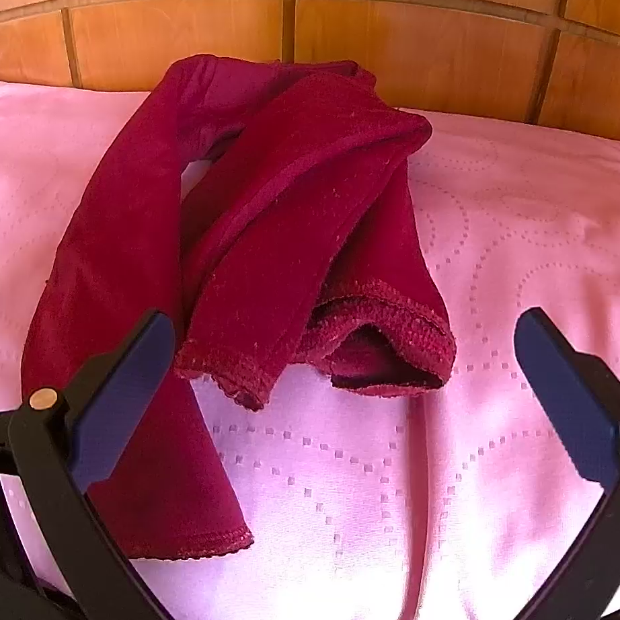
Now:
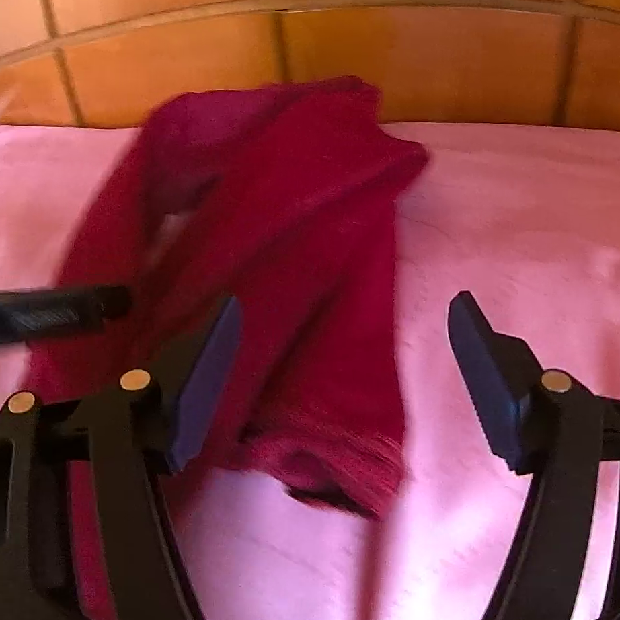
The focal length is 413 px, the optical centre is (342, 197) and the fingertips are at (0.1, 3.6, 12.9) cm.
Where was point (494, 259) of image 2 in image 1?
[491, 214]
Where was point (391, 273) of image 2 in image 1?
[411, 213]
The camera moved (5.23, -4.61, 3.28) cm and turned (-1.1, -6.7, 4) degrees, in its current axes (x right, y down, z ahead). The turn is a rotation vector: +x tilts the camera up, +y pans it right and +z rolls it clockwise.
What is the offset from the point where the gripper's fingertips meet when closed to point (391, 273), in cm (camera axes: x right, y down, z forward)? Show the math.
Match in image 1: (411, 213)
Lens distortion: small
With the camera's turn undone = (411, 213) rotated by (1.1, 6.7, -4) degrees = (462, 199)
Disparity in y = 199 - 273 = -74 px
Pixels from centre = 199 - 197 = 2 px
Depth = (focal length * move down - pixels from centre * move ahead) / disparity = (413 * (-4.61) - 2 * 3.28) / (-74) = (-1903.93 - 6.56) / (-74) = -1910.49 / (-74) = 25.8 cm
Right of the camera = (x - centre x) * depth / focal length = (391 - 342) * 25.8 / 413 = 3.1 cm
Down from the camera = (y - centre y) * depth / focal length = (273 - 197) * 25.8 / 413 = 4.7 cm
Offset = (right, down, depth) - fingertips = (3.1, 4.7, 25.8) - (0.1, 3.6, 12.9) = (3.0, 1.1, 12.9) cm
Between the fingers? no
